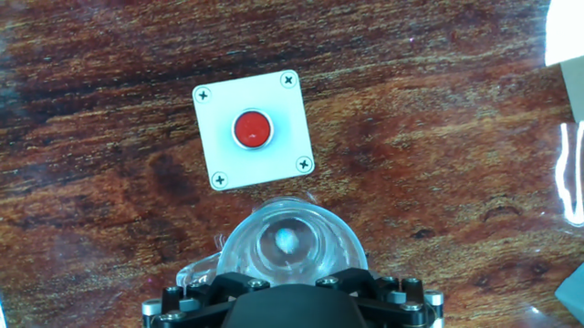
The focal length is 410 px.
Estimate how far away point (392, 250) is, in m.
0.380
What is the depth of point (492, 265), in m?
0.384
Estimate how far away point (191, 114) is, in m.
0.367
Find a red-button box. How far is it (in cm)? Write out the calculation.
Position in the image: (255, 130)
Edges: (234, 129), (270, 129)
Apparent span = 270 − 234 = 36 px
Physical span ≈ 2.4 cm
Depth = focal length × physical span / apparent span = 410 × 2.4 / 36 = 27.3 cm
